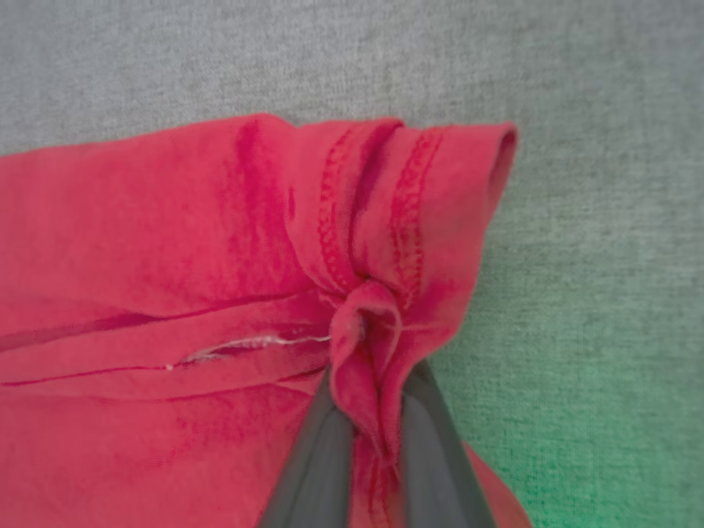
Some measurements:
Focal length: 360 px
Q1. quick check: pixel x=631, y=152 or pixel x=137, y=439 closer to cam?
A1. pixel x=631, y=152

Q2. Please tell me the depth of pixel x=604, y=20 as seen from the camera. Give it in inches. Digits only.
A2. 3.1

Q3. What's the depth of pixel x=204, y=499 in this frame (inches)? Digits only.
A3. 4.2

